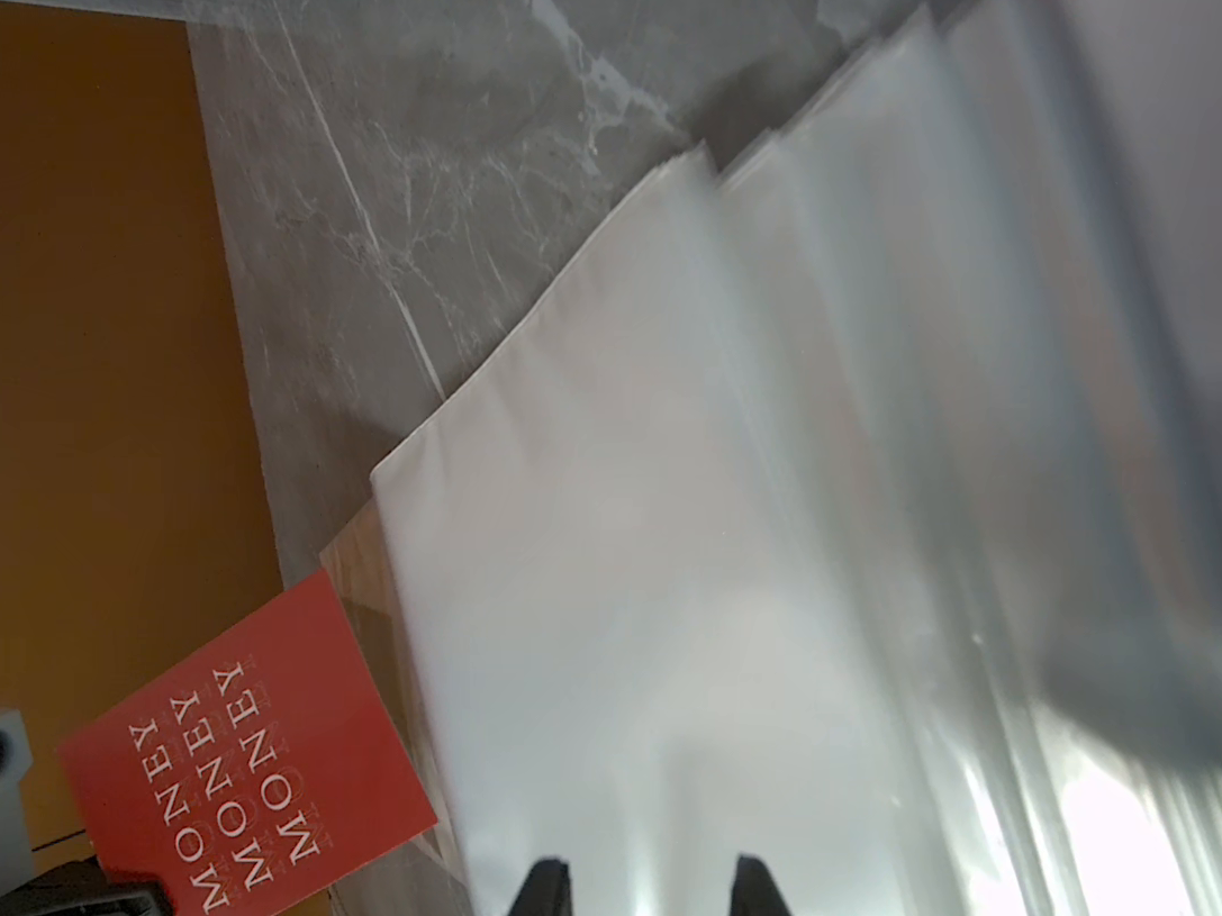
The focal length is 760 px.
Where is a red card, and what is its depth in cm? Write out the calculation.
Position in the image: (244, 781)
Opposite edges: (179, 664), (305, 898)
Size in the image = sqrt((305 - 179)^2 + (898 - 664)^2) = 266 px
True size: about 9.3 cm
Depth = focal length * true size / size in the image = 760 * 9.3 / 266 = 26.6 cm
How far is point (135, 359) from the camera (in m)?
0.60
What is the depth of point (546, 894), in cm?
8.6
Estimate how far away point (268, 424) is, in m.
0.59
